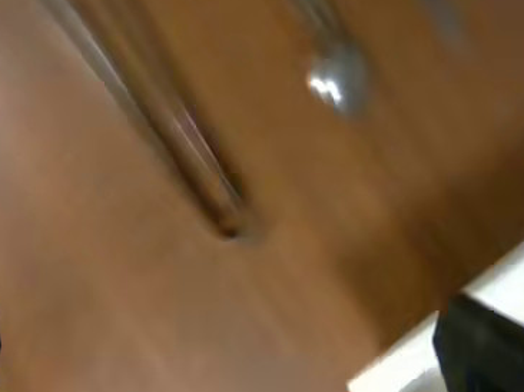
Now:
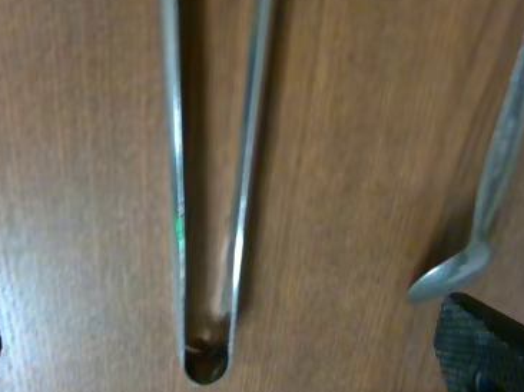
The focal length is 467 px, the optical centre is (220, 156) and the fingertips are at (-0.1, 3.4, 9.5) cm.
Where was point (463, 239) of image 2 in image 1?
[324, 52]
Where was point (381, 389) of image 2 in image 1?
[388, 190]
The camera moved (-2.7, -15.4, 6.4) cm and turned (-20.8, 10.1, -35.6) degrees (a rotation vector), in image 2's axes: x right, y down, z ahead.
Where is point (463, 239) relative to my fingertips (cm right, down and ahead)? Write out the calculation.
In image 1: (324, 52)
Lens distortion: small
Without the rotation = (324, 52) rotated by (20.8, -10.1, 35.6) degrees = (351, -63)
Disparity in y = -63 - 239 = -302 px
Pixels from centre = -63 - 156 = -219 px
Depth = (focal length * move down - pixels from centre * move ahead) / disparity = (467 * (-15.4) - (-219) * 6.4) / (-302) = (-7191.8 - (-1401.6)) / (-302) = -5790.2 / (-302) = 19.2 cm
Right of the camera = (x - centre x) * depth / focal length = (463 - 220) * 19.2 / 467 = 10.0 cm
Down from the camera = (y - centre y) * depth / focal length = (239 - 156) * 19.2 / 467 = 3.4 cm
Offset = (right, down, depth) - fingertips = (10.0, 3.4, 19.2) - (-0.1, 3.4, 9.5) = (10.1, 0.0, 9.7) cm
Between the fingers? no
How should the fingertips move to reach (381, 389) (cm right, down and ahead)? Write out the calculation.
In image 1: (388, 190)
Lens distortion: small
Without the rotation = (388, 190) rotated by (20.8, -10.1, 35.6) degrees = (306, 95)
Disparity in y = 95 - 389 = -294 px
Pixels from centre = 95 - 156 = -61 px
Depth = (focal length * move down - pixels from centre * move ahead) / disparity = (467 * (-15.4) - (-61) * 6.4) / (-294) = (-7191.8 - (-390.4)) / (-294) = -6801.4 / (-294) = 23.1 cm
Right of the camera ~ 8.1 cm
Down from the camera ~ 11.7 cm
Offset = (right, down, depth) - fingertips = (8.1, 11.7, 23.1) - (-0.1, 3.4, 9.5) = (8.2, 8.3, 13.6) cm
Between the fingers? no
